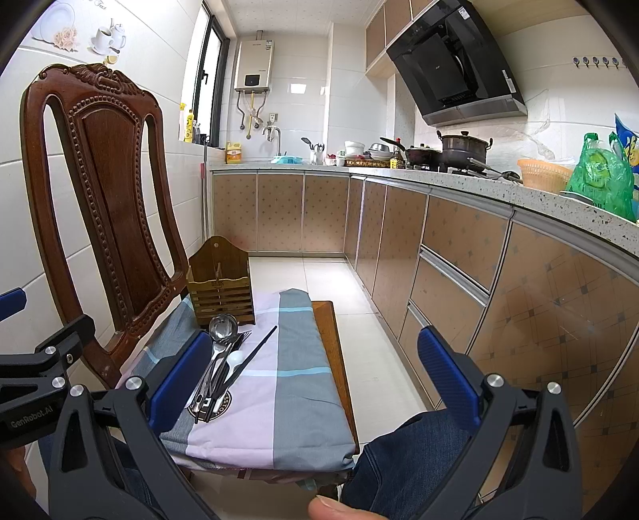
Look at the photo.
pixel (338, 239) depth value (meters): 2.29
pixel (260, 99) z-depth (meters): 2.18
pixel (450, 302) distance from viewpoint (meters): 0.73
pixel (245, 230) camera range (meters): 2.18
